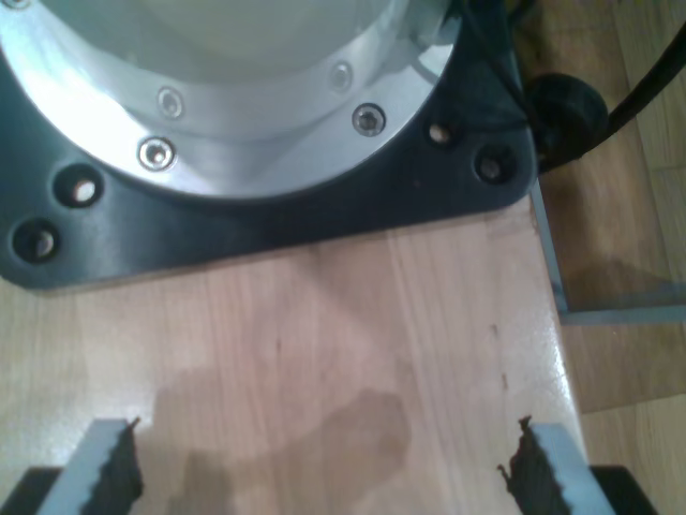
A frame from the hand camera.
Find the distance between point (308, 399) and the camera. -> 173 millimetres
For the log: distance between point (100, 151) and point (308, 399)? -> 81 millimetres
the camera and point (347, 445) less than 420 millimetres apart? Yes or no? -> yes
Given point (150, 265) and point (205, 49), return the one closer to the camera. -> point (205, 49)
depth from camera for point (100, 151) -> 156 millimetres
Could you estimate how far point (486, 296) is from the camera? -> 178 millimetres
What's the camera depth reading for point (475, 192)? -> 171 millimetres
